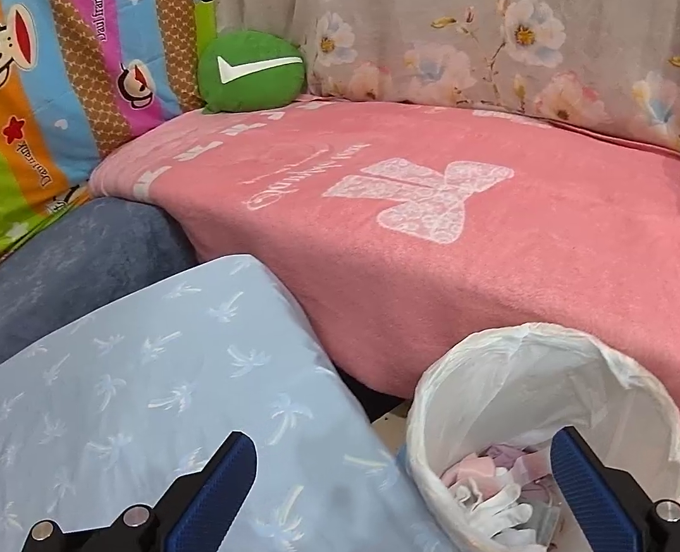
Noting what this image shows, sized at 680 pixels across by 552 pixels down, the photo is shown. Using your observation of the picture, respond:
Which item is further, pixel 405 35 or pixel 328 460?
pixel 405 35

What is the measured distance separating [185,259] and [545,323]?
731mm

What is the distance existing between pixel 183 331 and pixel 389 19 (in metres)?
0.929

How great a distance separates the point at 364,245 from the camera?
0.454 metres

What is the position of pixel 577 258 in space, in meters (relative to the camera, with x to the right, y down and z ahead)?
(0.271, -0.026, 0.388)

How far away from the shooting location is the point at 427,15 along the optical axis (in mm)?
815

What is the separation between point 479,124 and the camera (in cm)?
79.3

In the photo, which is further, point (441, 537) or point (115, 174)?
point (115, 174)

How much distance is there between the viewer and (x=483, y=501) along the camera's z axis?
36.7 centimetres

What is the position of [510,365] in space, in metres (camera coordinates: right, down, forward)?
(0.169, 0.087, 0.352)

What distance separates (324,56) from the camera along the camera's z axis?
3.502 ft

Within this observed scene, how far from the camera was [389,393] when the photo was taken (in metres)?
0.526

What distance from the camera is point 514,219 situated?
46.2 cm

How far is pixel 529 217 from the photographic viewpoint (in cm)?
46.6

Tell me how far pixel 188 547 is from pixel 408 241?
39.9 cm

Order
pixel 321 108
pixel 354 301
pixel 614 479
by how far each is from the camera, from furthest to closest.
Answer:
pixel 321 108
pixel 354 301
pixel 614 479

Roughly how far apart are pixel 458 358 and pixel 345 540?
0.184 metres

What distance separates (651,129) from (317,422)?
922 millimetres

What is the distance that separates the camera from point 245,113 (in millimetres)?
1078

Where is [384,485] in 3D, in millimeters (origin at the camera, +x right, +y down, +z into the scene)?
(29, 152, 253)

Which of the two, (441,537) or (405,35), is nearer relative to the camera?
(441,537)

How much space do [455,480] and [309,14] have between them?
1243mm

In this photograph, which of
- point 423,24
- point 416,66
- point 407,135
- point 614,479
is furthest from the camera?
point 416,66
